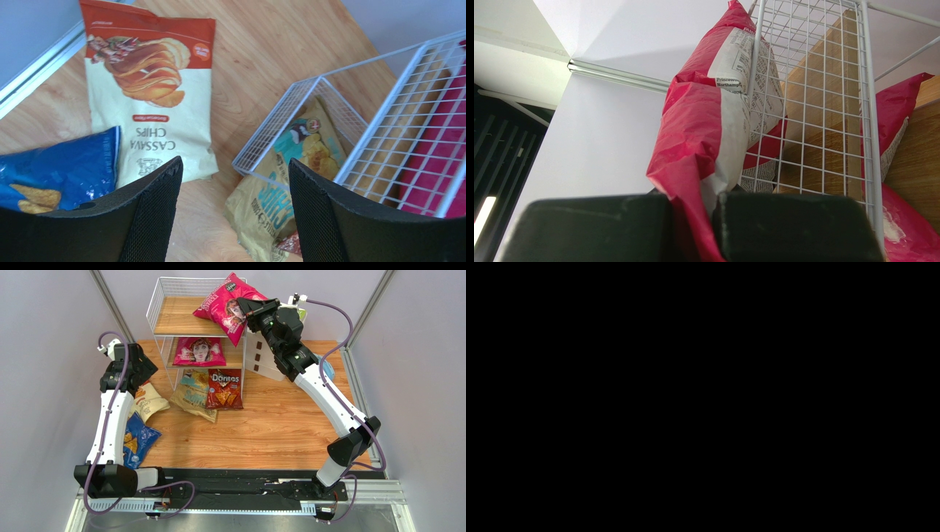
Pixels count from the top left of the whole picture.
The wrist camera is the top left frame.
Tell me the gap between the fingertips and the orange-and-cream bag @ column 150, row 104. Use a full sentence. Answer: Measured at the fingertips, my distance to the orange-and-cream bag @ column 150, row 104 is 19.5 centimetres.
